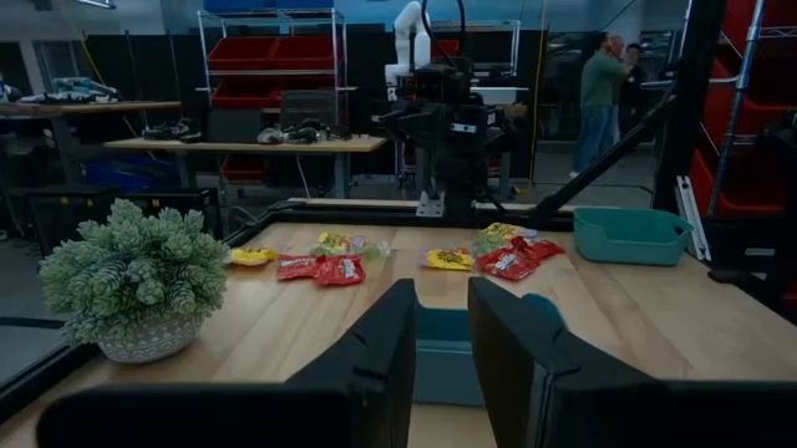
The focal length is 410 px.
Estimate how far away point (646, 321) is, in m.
0.447
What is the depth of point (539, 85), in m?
3.972
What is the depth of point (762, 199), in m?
1.463
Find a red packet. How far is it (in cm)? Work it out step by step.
Pixel: (339, 271)
Edges: (318, 270), (363, 270)
Span in pixels = 363 - 318 = 45 px
Real span: about 6.2 cm
Distance from the camera = focal length * real span / span in pixels = 410 * 6.2 / 45 = 56.5 cm
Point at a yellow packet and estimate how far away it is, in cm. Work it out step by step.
Pixel: (452, 260)
Edges: (425, 258), (473, 261)
Span in pixels = sqrt((473 - 425)^2 + (261 - 258)^2) = 48 px
Real span: about 7.2 cm
Distance from the camera = focal length * real span / span in pixels = 410 * 7.2 / 48 = 61.5 cm
